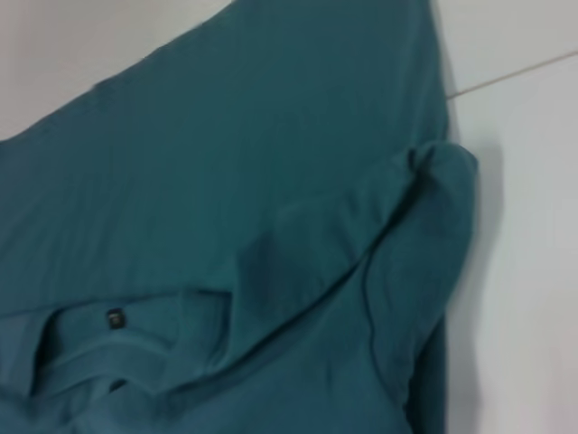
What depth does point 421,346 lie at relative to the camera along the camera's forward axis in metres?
0.272

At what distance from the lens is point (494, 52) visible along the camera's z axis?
0.338 meters

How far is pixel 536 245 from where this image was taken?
26.8 cm

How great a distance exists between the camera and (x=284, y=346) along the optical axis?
0.309 m

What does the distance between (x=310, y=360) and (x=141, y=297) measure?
164 mm

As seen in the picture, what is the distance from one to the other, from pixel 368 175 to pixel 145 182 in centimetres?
21.8

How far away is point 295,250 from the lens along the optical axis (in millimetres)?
347

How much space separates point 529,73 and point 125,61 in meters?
0.439

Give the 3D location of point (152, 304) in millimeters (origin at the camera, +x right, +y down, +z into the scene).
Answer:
(-101, 60, 389)

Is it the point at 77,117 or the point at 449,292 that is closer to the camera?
the point at 449,292

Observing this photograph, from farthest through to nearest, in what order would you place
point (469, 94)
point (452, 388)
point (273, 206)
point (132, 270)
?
point (132, 270) > point (273, 206) > point (469, 94) > point (452, 388)

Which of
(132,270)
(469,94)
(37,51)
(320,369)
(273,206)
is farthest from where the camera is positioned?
(37,51)

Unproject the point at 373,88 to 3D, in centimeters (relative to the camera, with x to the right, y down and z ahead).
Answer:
(5.5, -9.1, 37.9)

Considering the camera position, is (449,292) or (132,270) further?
(132,270)

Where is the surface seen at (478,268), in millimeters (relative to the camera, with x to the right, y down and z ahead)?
(93, 25, 278)

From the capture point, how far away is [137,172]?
48.9 centimetres

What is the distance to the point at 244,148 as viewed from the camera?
16.72 inches

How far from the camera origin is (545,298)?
0.254 meters

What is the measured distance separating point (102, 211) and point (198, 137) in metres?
0.111

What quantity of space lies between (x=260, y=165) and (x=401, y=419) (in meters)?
0.211

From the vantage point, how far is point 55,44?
73.3 cm

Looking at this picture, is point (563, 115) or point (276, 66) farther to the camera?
point (276, 66)

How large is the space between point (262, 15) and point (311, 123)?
6.20 inches
